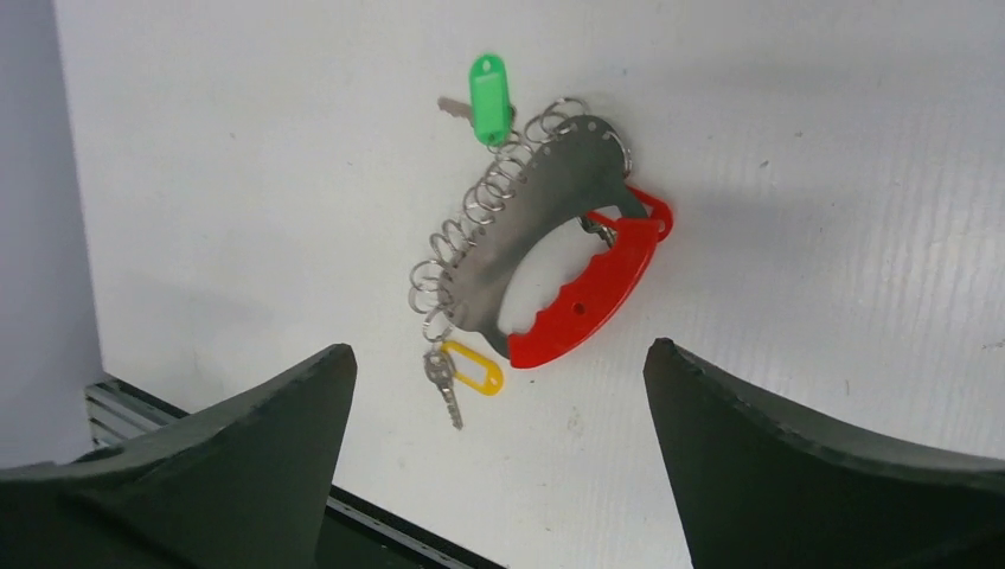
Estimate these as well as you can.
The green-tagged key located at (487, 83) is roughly 0.9 inches across.
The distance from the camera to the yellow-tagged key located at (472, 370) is 12.6 inches.
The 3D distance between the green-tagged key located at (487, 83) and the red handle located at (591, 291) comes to 5.0 inches.
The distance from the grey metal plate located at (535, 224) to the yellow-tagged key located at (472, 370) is 4.0 inches.
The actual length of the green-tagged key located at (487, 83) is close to 2.0 inches.
